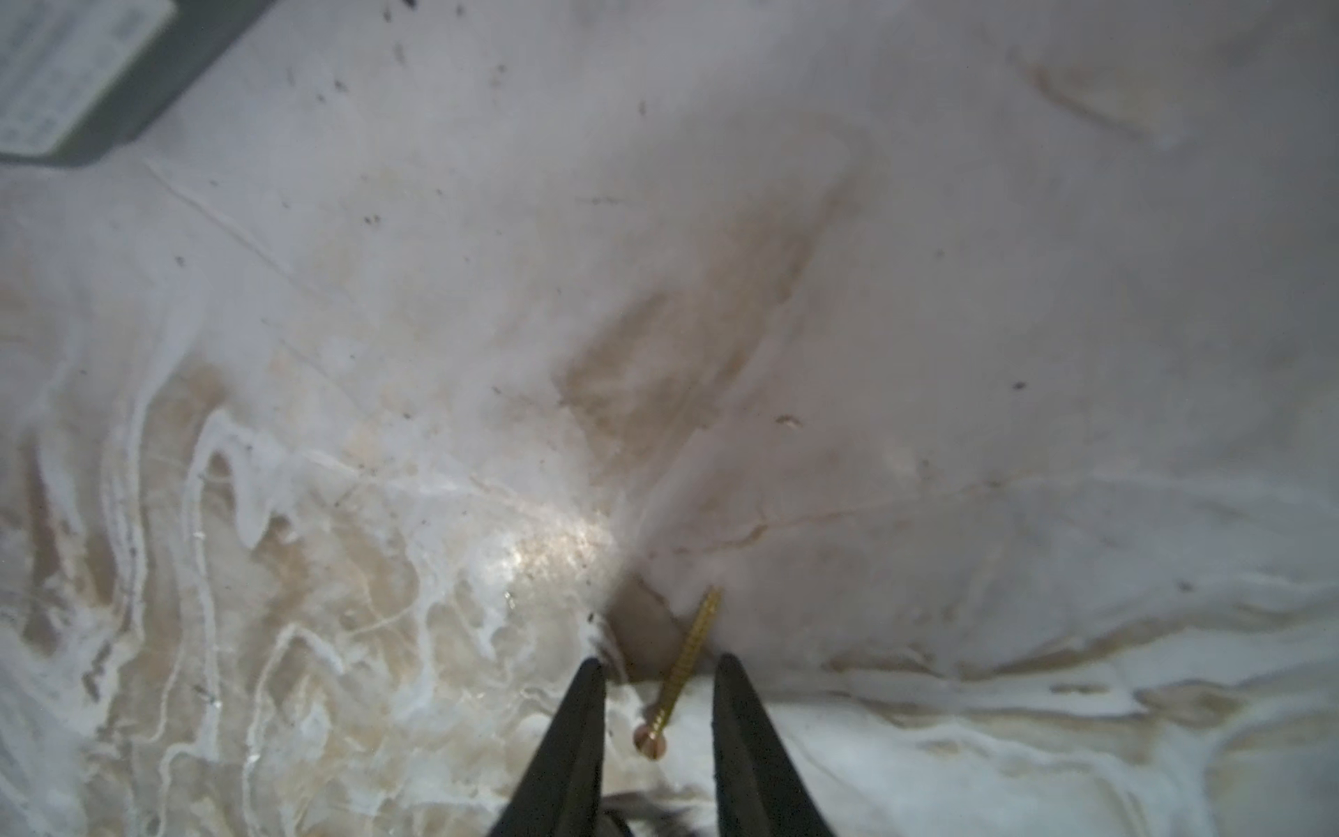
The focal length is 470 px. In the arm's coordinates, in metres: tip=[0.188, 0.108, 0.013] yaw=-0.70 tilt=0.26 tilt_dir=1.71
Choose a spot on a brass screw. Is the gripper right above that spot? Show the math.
Brass screw: at (684, 663)
Spot straight below the gripper: (659, 670)
Offset right in the image ≈ 0.006 m
Offset up in the image ≈ 0.002 m
Image right, in the arm's axes = (cos(yaw), sin(yaw)) = (cos(-0.70), sin(-0.70)) = (0.765, -0.644)
Image up, in the arm's axes = (-sin(yaw), cos(yaw)) = (0.644, 0.765)
Move = offset right · image right + offset up · image up = 0.006 · (0.765, -0.644) + 0.002 · (0.644, 0.765) = (0.006, -0.002) m
New position = tip + move = (0.188, 0.108) + (0.006, -0.002) = (0.194, 0.106) m
Length of the move = √(0.006² + (-0.002)²) = 0.006 m
Lined up (within 0.02 m)? 0.006 < 0.02, so yes
